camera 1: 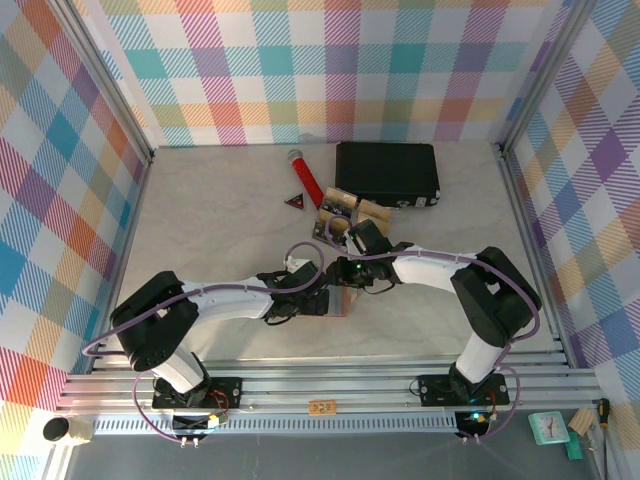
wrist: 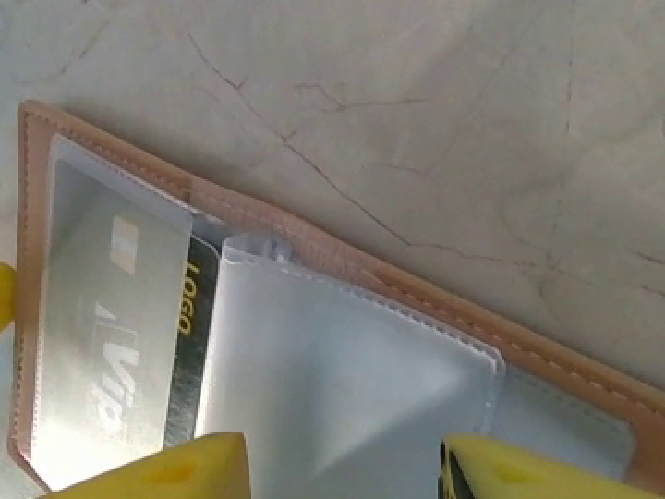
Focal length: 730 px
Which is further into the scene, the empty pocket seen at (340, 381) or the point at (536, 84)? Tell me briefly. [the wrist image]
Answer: That would be the empty pocket seen at (340, 381).
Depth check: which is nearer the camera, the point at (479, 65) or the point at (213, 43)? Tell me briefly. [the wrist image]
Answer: the point at (479, 65)
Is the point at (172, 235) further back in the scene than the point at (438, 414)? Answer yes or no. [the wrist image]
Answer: Yes
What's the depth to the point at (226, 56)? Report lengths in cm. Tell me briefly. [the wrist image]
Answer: I'd estimate 13.6 cm.
